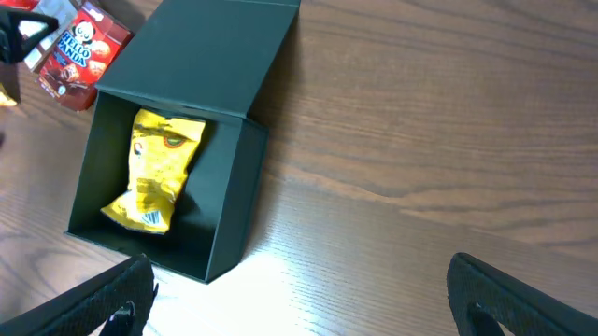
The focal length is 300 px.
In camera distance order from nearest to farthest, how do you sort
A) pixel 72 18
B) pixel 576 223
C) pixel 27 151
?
pixel 576 223
pixel 72 18
pixel 27 151

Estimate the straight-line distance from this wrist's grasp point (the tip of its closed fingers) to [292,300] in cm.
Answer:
30.8

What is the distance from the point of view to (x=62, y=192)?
46.4cm

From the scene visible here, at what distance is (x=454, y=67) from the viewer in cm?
34.6

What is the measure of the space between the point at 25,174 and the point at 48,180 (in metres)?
0.047

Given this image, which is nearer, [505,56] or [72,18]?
[505,56]

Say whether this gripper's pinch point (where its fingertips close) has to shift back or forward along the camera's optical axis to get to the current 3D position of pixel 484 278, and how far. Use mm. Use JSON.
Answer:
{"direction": "back", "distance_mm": 19}

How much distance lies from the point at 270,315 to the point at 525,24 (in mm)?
450

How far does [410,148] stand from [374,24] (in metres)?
0.159

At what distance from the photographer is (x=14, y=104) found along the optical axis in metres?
0.493

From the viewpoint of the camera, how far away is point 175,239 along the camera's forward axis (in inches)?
16.25

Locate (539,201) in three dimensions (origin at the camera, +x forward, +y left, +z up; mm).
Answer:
(319, -259, -37)

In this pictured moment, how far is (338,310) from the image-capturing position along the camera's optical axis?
36.1 cm

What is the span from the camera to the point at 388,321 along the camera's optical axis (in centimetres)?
34.7

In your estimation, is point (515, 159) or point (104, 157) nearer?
point (515, 159)

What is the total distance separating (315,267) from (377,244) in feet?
0.265

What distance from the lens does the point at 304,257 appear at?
1.226ft

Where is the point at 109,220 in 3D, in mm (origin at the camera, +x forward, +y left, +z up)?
(420, 260, -76)

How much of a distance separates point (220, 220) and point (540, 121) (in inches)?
14.08

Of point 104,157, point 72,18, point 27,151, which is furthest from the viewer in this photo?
point 27,151

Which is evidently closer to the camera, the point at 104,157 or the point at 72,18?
the point at 104,157

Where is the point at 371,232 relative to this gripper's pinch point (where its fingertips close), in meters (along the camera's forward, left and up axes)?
(0.262, -0.089, -0.043)

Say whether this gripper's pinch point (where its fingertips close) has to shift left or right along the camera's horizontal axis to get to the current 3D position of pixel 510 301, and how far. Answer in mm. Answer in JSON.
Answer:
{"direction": "right", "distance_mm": 47}

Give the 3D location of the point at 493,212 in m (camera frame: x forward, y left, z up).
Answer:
(0.328, -0.216, -0.050)

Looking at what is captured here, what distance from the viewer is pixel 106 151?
1.280 ft

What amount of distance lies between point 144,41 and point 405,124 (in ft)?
1.139

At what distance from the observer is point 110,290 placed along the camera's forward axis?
76mm
